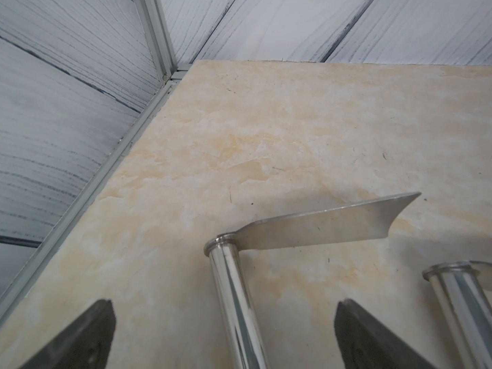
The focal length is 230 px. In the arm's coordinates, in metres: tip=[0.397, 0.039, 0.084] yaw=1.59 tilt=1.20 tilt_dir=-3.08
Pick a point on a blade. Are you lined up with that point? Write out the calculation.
Blade: pixel (356, 221)
Spot straight below the gripper: (223, 325)
Offset right in the image ≈ 0.090 m
Offset up in the image ≈ 0.050 m
Image right, in the arm's axes = (cos(yaw), sin(yaw)) = (cos(1.59), sin(1.59)) = (-0.019, 1.000)
Image up, in the arm's axes = (-sin(yaw), cos(yaw)) = (-1.000, -0.019)
Move = offset right × image right + offset up × image up = 0.090 × (-0.019, 1.000) + 0.050 × (-1.000, -0.019) = (-0.052, 0.089) m
New position = tip + move = (0.397, 0.039) + (-0.052, 0.089) = (0.345, 0.128) m
Distance to move = √((-0.052)² + 0.089²) = 0.103 m
Lined up (within 0.02 m)? 0.103 ≥ 0.02, so no
